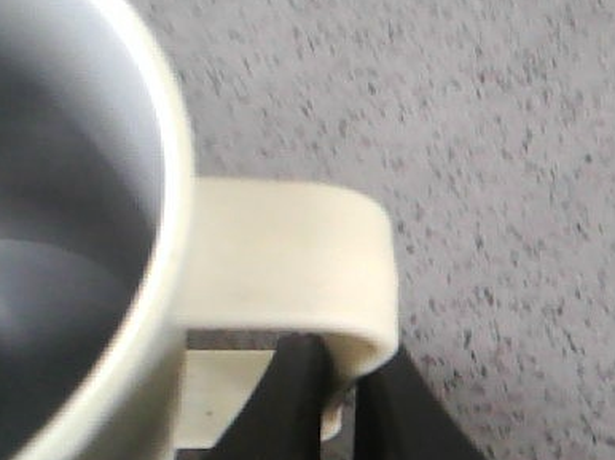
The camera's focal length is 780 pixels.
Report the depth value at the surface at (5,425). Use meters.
Close to 0.158 m.
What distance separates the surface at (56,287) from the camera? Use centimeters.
Somewhere near 16.9 cm.
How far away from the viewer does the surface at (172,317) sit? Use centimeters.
It's 8.8 cm away.
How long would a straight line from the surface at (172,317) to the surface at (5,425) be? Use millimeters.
Roughly 87 mm in a straight line.
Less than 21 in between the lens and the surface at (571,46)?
Yes
